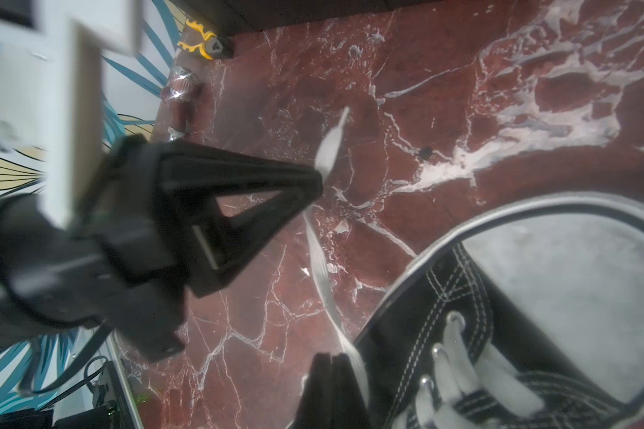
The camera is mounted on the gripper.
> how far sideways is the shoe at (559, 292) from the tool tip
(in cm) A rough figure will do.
right 9
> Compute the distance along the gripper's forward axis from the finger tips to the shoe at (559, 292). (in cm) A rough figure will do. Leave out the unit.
1
